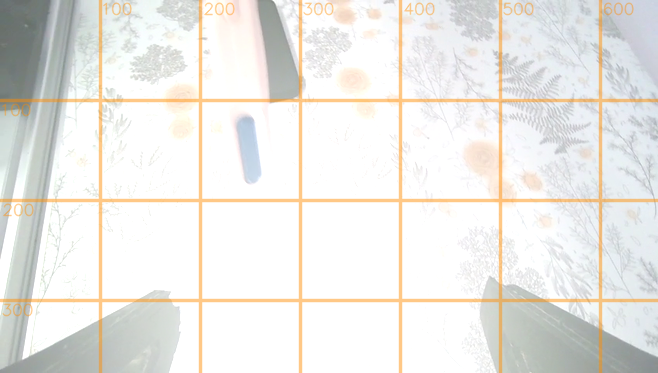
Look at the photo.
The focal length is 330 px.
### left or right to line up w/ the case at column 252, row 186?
Left

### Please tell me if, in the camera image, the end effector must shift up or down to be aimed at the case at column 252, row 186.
Up

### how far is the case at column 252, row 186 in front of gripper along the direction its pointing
10 mm

